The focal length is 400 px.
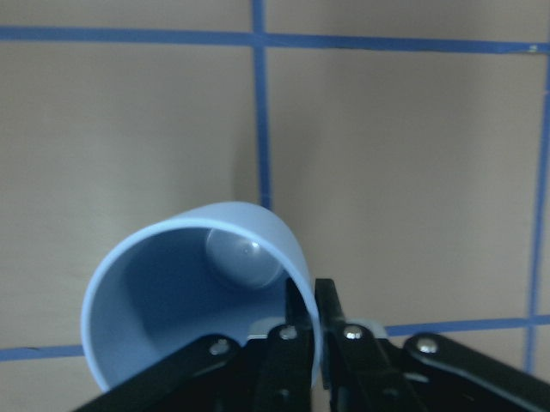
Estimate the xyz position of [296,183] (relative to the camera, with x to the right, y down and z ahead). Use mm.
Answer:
(12, -17, 327)

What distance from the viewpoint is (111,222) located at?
316 mm

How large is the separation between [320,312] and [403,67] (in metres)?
0.254

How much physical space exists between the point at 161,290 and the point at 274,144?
0.164 meters

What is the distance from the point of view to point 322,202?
0.332 metres

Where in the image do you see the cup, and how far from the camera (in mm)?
(185,293), 209 mm

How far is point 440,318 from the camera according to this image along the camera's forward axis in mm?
361

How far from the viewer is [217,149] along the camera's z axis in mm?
315

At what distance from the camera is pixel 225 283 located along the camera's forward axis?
9.68 inches

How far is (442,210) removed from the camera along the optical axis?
0.345 metres

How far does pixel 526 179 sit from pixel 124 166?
33.7 centimetres

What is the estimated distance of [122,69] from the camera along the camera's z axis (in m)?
0.298

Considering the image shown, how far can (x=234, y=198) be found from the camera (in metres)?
0.323

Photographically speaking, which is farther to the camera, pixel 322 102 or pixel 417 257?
pixel 417 257

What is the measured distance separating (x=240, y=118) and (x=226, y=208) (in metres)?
0.135

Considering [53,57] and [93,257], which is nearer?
[53,57]

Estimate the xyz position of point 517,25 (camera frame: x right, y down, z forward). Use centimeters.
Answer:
(19.2, -14.6, 32.6)

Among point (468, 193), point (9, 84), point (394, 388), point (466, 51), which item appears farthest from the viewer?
point (468, 193)
